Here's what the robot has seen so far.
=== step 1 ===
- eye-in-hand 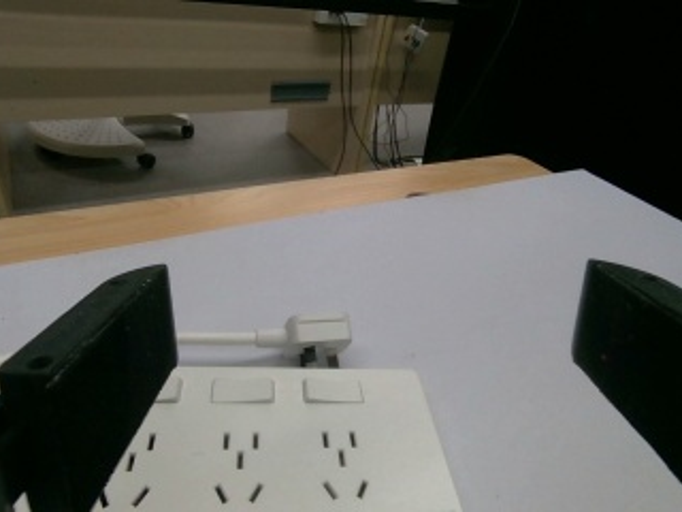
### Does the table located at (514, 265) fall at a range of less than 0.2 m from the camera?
No

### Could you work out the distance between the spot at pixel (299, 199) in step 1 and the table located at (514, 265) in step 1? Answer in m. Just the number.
0.216

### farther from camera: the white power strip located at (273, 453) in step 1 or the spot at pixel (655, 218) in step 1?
spot at pixel (655, 218) in step 1

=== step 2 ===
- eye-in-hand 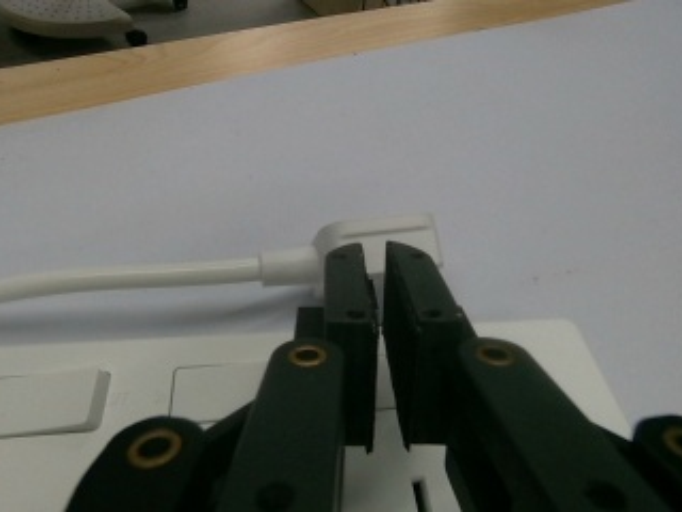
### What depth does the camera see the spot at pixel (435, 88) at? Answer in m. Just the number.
0.255

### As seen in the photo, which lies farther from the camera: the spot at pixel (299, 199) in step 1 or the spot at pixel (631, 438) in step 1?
spot at pixel (299, 199) in step 1

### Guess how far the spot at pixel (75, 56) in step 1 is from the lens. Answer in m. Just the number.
1.141

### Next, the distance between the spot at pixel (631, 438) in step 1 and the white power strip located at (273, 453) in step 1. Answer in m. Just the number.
0.209

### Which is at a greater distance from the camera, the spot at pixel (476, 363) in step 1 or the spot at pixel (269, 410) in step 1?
spot at pixel (476, 363) in step 1

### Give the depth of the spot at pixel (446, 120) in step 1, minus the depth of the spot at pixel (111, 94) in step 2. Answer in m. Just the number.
1.261

